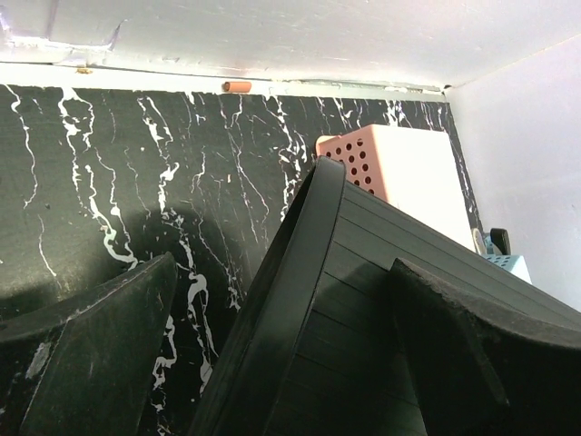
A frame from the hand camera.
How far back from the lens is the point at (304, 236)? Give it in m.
about 0.122 meters
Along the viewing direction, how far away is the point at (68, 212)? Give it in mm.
about 256 millimeters
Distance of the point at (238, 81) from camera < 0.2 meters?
no
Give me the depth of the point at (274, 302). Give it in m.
about 0.106 meters
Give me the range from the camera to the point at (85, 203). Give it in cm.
about 26.5 centimeters
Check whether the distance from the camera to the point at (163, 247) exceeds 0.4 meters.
no
